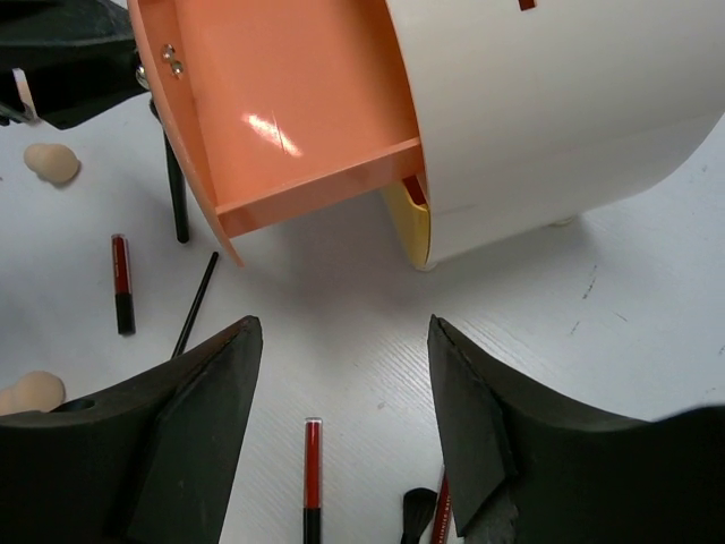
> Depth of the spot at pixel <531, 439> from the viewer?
approximately 6.2 centimetres
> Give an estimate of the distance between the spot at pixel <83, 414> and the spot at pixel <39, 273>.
approximately 47.1 centimetres
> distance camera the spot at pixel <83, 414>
approximately 7.0 centimetres
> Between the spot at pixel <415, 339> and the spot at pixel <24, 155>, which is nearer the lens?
the spot at pixel <415, 339>
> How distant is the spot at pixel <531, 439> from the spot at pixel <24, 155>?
approximately 58.2 centimetres
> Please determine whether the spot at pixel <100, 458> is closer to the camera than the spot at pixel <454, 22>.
yes
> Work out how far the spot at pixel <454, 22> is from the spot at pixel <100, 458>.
approximately 19.4 centimetres
